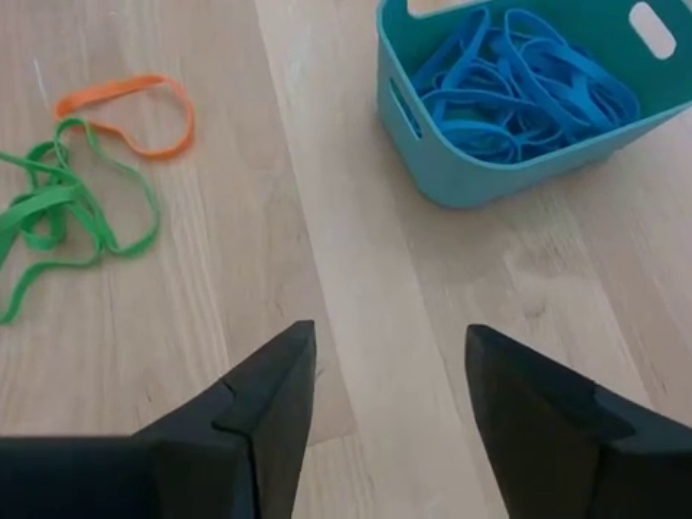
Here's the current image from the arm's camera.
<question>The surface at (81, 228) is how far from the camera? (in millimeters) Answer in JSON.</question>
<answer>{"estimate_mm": 218}</answer>
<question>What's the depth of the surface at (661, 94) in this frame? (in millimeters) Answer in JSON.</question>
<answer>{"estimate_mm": 241}</answer>
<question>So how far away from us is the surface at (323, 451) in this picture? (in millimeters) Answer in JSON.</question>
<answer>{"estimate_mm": 197}</answer>
